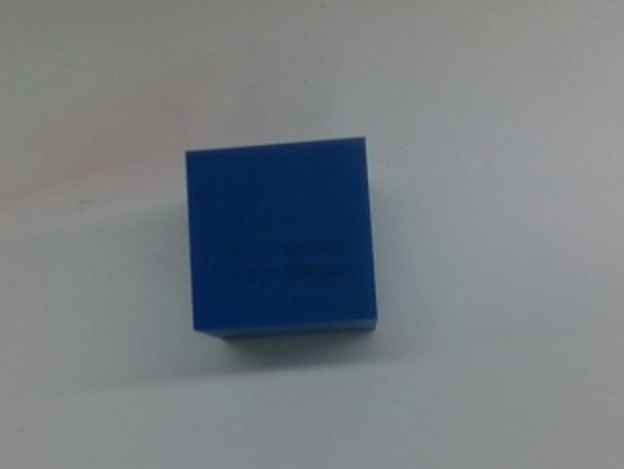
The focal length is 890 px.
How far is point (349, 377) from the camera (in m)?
0.29
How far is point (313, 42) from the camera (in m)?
0.30
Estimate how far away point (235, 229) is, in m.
0.24
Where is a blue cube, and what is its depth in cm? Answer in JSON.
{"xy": [278, 196], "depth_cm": 24.0}
